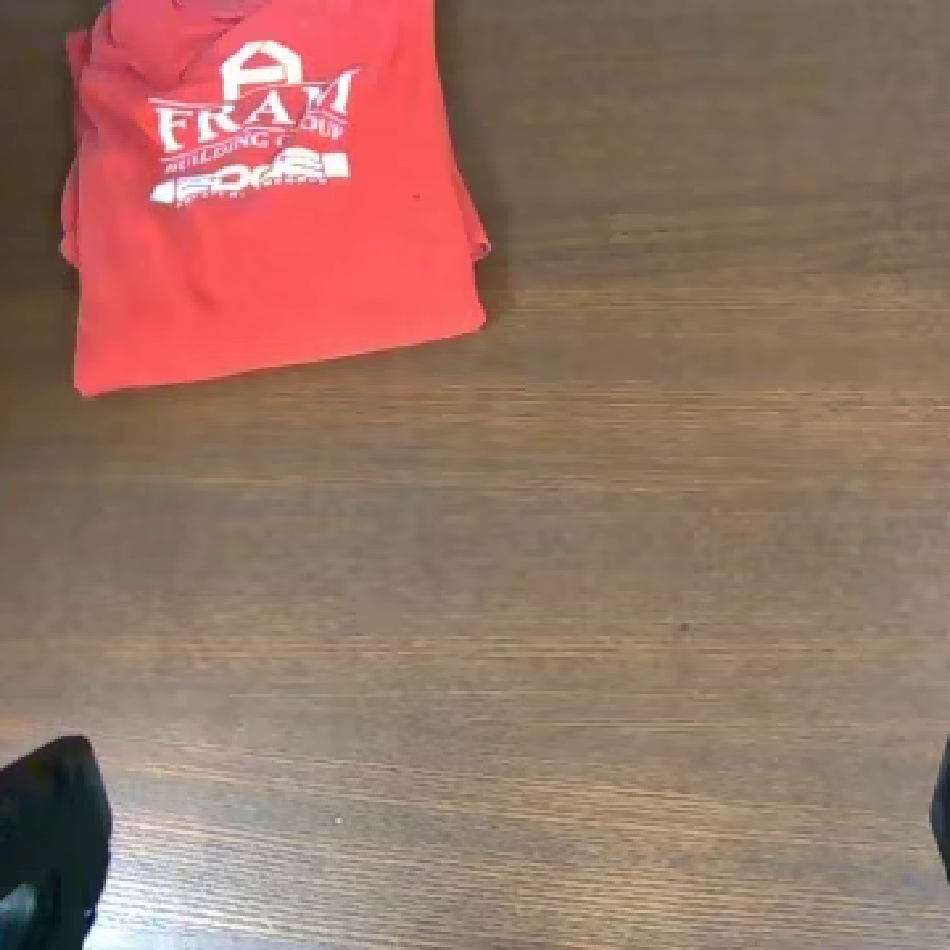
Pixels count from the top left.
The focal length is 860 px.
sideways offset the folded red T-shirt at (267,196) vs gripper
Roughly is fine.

About 12 cm to the left, I think.

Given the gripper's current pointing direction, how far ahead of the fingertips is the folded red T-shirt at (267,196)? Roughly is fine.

About 33 cm along the axis.

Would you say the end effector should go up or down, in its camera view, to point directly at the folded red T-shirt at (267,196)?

The gripper should go up.

